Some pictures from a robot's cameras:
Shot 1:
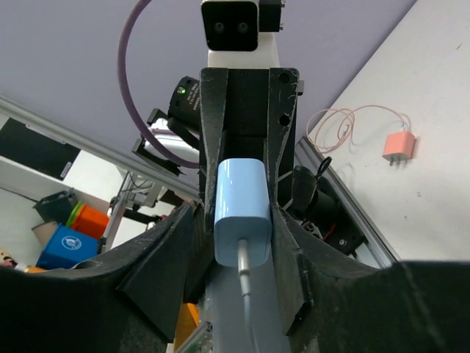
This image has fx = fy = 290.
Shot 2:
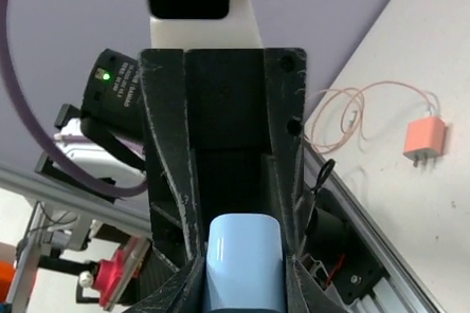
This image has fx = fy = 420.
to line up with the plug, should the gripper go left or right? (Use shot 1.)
Right.
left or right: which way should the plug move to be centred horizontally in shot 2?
Left.
